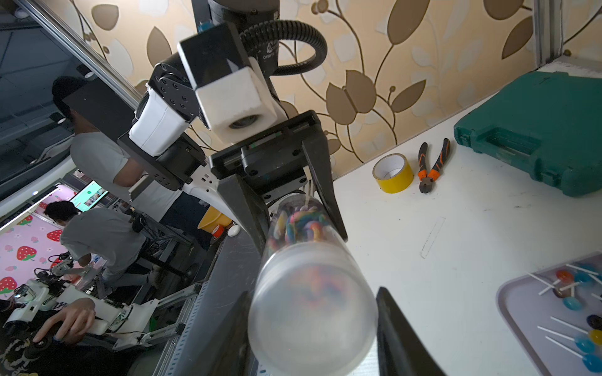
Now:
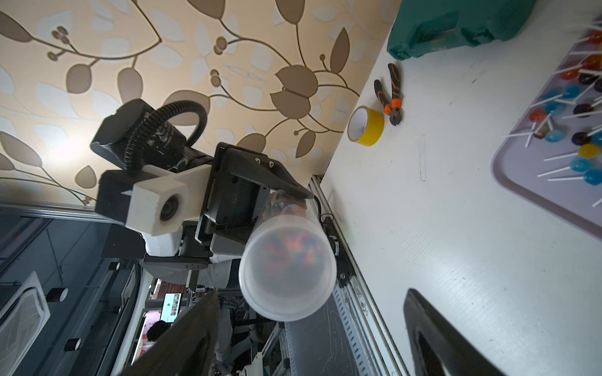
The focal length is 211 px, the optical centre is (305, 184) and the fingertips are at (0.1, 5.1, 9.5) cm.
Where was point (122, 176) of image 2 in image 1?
[240, 45]
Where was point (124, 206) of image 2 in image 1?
[213, 73]
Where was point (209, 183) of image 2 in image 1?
[272, 129]
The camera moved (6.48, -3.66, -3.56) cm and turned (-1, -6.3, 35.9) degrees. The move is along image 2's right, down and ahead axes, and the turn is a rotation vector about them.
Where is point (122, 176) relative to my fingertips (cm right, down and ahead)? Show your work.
Match in image 1: (240, 45)
Lens distortion: small
With the camera's turn undone = (240, 45) rotated by (1, 6.3, -35.9) degrees = (196, 102)
Disparity in x = 196 - 122 = 74 px
Pixels from centre = 196 - 305 = -109 px
Depth = (focal length * move right - pixels from centre * move ahead) / disparity = (211 * 6.48 - (-109) * (-3.56)) / 74 = (1367.28 - 388.04) / 74 = 979.24 / 74 = 13.2 cm
Right of the camera = (x - centre x) * depth / focal length = (122 - 305) * 13.2 / 211 = -11.4 cm
Down from the camera = (y - centre y) * depth / focal length = (176 - 184) * 13.2 / 211 = -0.5 cm
Offset = (right, down, depth) - fingertips = (-11.4, -0.5, 13.2) - (0.1, 5.1, 9.5) = (-11.5, -5.6, 3.7) cm
Between the fingers? no
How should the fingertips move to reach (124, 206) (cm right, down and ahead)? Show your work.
Match in image 1: (213, 73)
Lens distortion: small
With the camera's turn undone = (213, 73) rotated by (1, 6.3, -35.9) degrees = (192, 140)
Disparity in x = 192 - 124 = 68 px
Pixels from centre = 192 - 305 = -113 px
Depth = (focal length * move right - pixels from centre * move ahead) / disparity = (211 * 6.48 - (-113) * (-3.56)) / 68 = (1367.28 - 402.28) / 68 = 965 / 68 = 14.2 cm
Right of the camera = (x - centre x) * depth / focal length = (124 - 305) * 14.2 / 211 = -12.2 cm
Down from the camera = (y - centre y) * depth / focal length = (206 - 184) * 14.2 / 211 = 1.5 cm
Offset = (right, down, depth) - fingertips = (-12.2, 1.5, 14.2) - (0.1, 5.1, 9.5) = (-12.3, -3.6, 4.7) cm
Between the fingers? no
